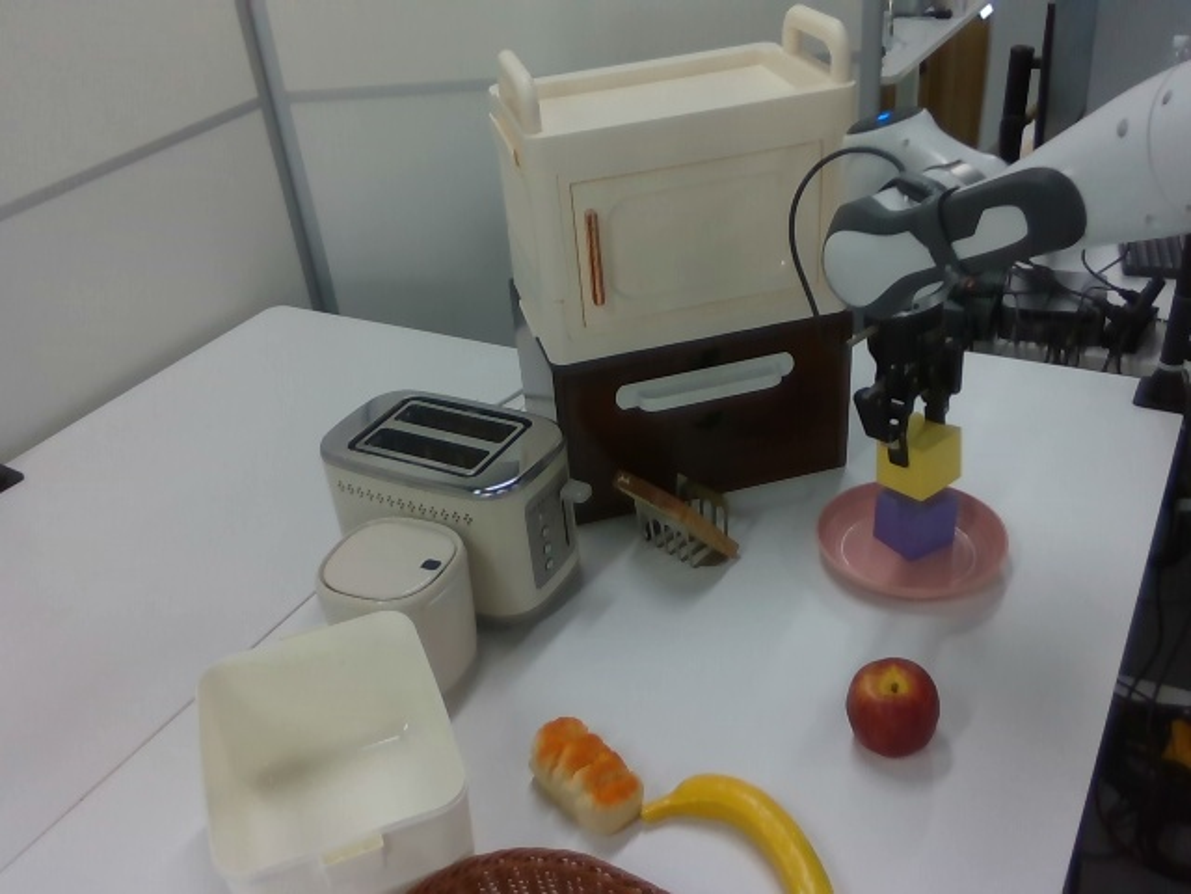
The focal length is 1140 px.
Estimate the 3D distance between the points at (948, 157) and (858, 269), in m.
0.14
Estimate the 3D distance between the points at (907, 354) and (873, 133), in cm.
22.1
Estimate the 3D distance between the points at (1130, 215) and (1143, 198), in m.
0.02
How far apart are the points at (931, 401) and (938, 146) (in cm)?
30.5
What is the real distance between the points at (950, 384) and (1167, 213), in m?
0.45
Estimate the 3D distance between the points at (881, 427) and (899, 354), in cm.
7.6
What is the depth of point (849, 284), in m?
0.95
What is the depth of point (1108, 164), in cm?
74.9
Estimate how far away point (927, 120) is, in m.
1.00
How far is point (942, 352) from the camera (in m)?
1.17
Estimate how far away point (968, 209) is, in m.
0.83
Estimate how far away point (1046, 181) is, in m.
0.77
